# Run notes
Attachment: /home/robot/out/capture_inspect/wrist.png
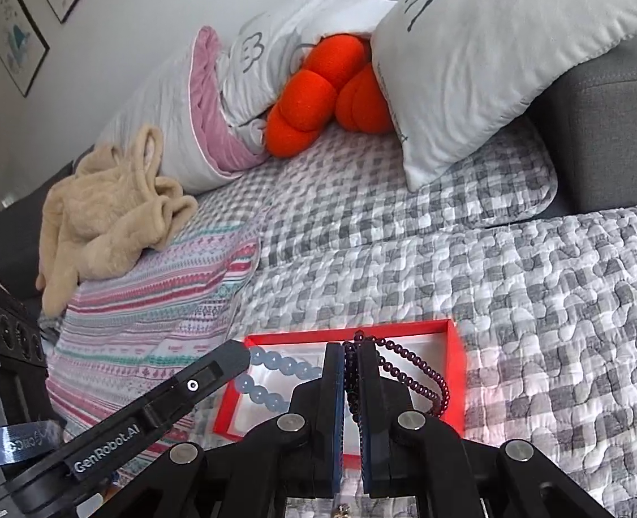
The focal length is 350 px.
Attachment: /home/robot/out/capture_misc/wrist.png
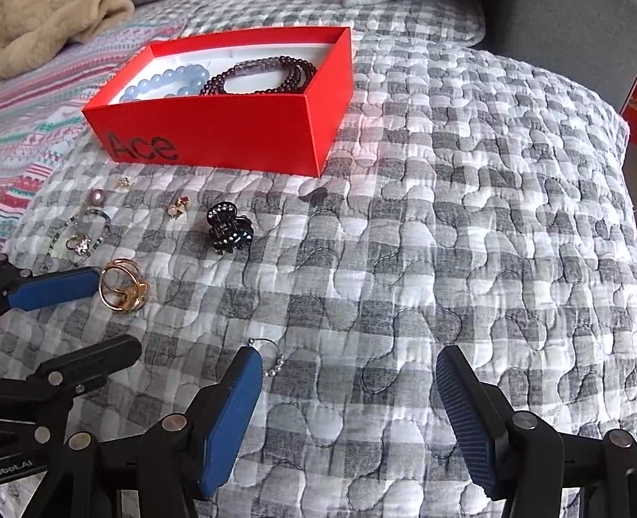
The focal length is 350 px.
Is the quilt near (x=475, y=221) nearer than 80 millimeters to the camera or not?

No

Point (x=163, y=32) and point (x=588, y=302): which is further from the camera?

point (x=163, y=32)

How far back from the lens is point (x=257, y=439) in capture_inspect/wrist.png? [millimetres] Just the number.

74

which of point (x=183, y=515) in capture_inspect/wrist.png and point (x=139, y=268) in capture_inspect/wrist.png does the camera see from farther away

point (x=139, y=268) in capture_inspect/wrist.png

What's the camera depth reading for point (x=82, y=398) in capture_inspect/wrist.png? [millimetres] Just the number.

629

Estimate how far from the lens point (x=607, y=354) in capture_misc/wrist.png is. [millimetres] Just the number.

127

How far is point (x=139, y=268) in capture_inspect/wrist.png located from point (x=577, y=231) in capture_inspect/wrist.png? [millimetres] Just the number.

924

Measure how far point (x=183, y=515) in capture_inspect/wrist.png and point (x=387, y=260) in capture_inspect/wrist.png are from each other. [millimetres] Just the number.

336

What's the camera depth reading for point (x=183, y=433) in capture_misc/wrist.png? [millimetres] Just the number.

72

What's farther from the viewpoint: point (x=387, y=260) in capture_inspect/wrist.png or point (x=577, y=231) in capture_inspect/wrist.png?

point (x=387, y=260) in capture_inspect/wrist.png

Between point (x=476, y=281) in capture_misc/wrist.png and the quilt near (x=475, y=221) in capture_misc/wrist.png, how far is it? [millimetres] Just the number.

37

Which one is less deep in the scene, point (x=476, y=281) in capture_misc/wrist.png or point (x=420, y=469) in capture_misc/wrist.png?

point (x=420, y=469) in capture_misc/wrist.png

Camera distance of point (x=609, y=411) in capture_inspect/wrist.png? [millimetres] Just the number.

151

